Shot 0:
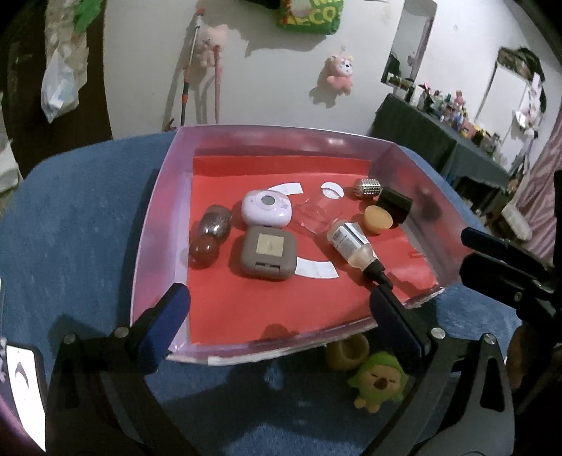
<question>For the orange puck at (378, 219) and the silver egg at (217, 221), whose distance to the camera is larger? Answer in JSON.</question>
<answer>{"value": "orange puck"}</answer>
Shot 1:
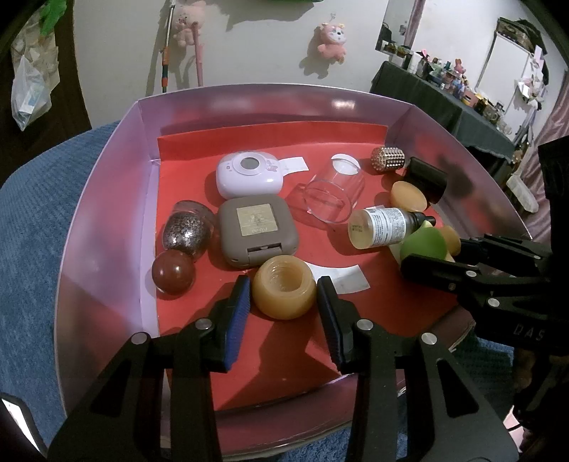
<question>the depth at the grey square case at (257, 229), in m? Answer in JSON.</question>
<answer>{"value_m": 0.130}</answer>
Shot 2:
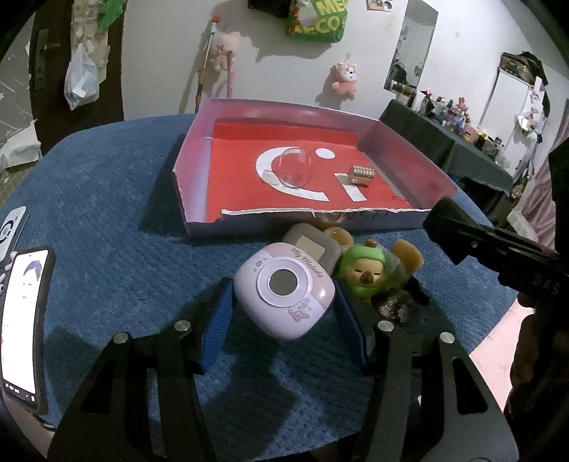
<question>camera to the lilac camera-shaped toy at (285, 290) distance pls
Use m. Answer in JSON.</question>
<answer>{"value_m": 0.101}</answer>
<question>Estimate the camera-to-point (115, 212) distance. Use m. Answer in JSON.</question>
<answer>{"value_m": 0.181}</answer>
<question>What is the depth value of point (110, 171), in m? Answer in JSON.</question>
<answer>{"value_m": 0.226}</answer>
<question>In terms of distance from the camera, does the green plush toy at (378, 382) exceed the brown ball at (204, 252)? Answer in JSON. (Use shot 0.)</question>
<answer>{"value": false}</answer>
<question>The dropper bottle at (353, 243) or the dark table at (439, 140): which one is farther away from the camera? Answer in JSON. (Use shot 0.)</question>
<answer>{"value": "dark table"}</answer>
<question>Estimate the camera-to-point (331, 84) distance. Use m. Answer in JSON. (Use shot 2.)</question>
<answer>{"value_m": 1.168}</answer>
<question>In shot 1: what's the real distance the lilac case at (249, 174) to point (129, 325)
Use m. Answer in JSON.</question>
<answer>{"value_m": 0.122}</answer>
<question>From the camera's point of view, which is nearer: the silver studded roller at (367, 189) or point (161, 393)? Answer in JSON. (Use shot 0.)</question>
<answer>{"value": "point (161, 393)"}</answer>
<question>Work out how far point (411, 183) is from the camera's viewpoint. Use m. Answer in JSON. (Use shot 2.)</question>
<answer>{"value_m": 0.298}</answer>
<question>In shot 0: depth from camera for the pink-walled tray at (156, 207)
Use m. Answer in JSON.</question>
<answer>{"value_m": 0.138}</answer>
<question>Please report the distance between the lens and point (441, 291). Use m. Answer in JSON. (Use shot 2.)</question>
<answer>{"value_m": 0.182}</answer>
